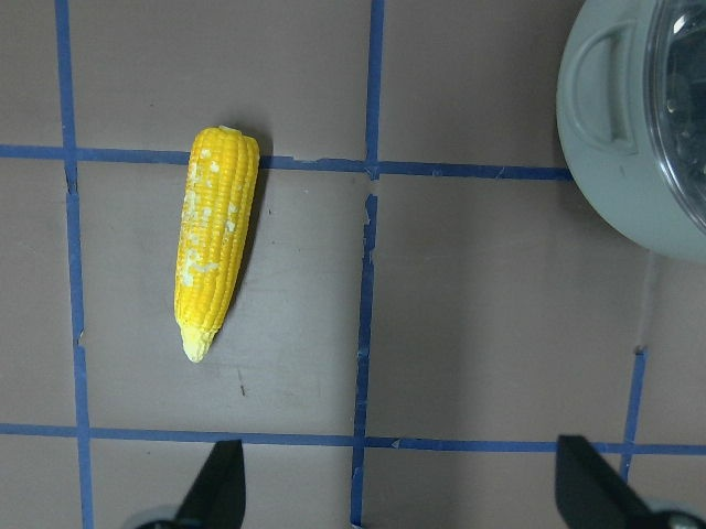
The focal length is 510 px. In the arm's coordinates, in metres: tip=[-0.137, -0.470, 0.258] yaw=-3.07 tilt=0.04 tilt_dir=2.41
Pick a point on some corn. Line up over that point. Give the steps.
Corn: at (224, 159)
Going straight down, the gripper lands at: (365, 291)
Gap right in the image ≈ -0.099 m
Gap up in the image ≈ 0.106 m
Image right, in the arm's axes = (cos(yaw), sin(yaw)) = (cos(-3.07), sin(-3.07)) = (-0.997, -0.072)
Image up, in the arm's axes = (-sin(yaw), cos(yaw)) = (0.072, -0.997)
Move = gap right × image right + gap up × image up = -0.099 × (-0.997, -0.072) + 0.106 × (0.072, -0.997) = (0.106, -0.099) m
Target = tip + move = (-0.137, -0.470) + (0.106, -0.099) = (-0.031, -0.569) m
Distance to move = √(0.106² + (-0.099)²) = 0.145 m
Lined up before moving (within 0.02 m)? 0.145 ≥ 0.02, so no
